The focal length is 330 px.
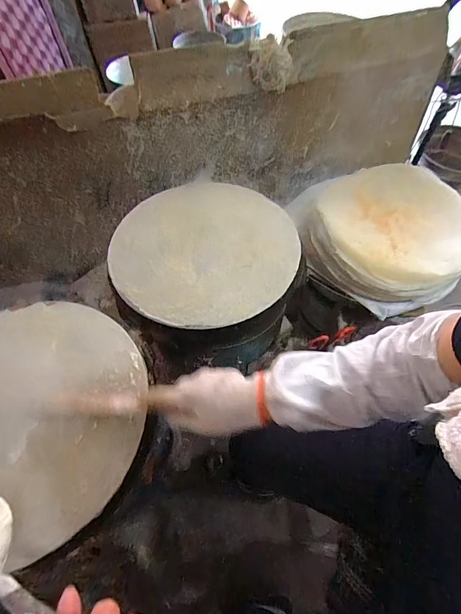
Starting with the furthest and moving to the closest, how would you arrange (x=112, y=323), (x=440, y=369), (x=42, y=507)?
1. (x=112, y=323)
2. (x=42, y=507)
3. (x=440, y=369)

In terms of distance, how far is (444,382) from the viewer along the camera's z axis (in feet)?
1.113

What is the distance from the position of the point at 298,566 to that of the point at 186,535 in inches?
12.98

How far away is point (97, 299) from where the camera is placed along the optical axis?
1101 mm

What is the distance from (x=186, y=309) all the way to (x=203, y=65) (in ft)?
2.012

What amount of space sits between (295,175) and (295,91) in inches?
11.26

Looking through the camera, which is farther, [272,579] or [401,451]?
[272,579]

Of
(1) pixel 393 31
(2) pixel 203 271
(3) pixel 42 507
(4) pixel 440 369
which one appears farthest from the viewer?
(1) pixel 393 31

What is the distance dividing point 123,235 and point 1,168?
457 millimetres

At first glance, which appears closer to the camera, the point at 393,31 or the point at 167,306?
the point at 167,306

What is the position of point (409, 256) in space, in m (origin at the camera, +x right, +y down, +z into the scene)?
(0.412, -0.115, 0.759)

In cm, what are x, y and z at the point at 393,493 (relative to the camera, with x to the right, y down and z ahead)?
(28.0, 32.3, 55.5)

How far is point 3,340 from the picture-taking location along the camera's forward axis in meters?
0.544

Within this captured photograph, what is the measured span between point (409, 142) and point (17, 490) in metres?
1.373

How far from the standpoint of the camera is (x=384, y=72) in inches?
36.07

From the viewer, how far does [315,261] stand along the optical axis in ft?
2.719

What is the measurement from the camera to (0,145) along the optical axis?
794mm

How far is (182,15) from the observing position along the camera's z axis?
206.9 cm

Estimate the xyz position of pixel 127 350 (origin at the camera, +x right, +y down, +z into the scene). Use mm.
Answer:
(-169, 72, 533)

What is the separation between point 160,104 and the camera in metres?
0.813

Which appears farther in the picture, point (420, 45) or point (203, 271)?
point (420, 45)

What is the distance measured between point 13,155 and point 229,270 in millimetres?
651

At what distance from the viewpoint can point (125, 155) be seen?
91.2 cm
